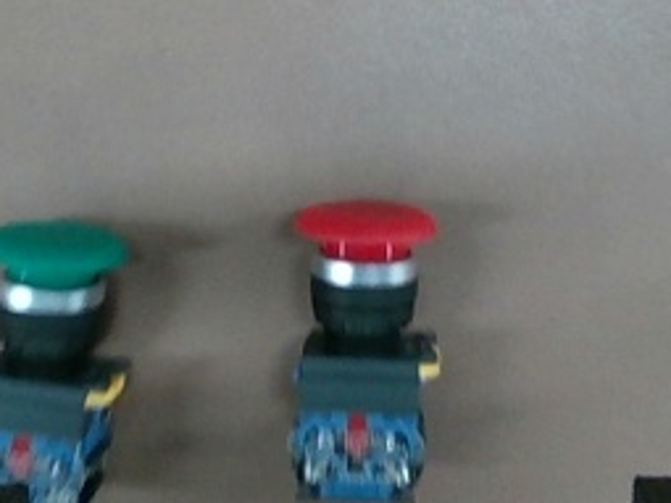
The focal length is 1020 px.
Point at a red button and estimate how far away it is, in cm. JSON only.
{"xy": [361, 230], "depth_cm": 27.5}
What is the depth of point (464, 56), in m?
0.298
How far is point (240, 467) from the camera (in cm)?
30.4
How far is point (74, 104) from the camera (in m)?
0.299
